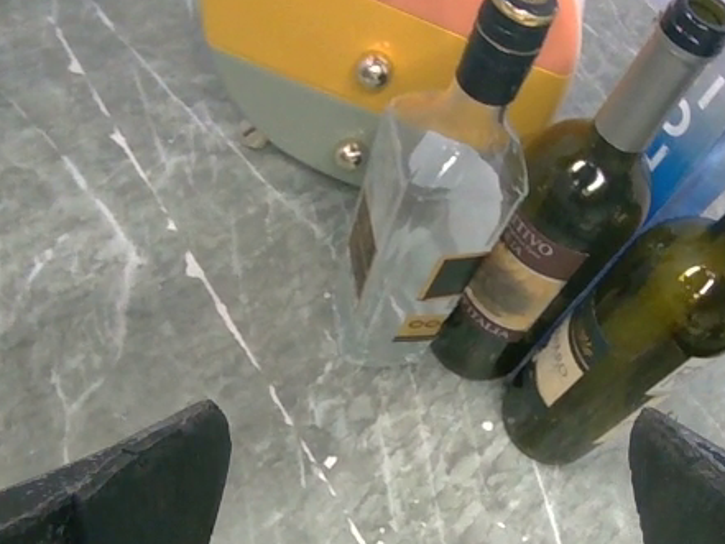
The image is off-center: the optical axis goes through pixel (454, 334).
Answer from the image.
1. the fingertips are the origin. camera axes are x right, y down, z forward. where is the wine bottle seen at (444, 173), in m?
0.001, -0.092, 0.181
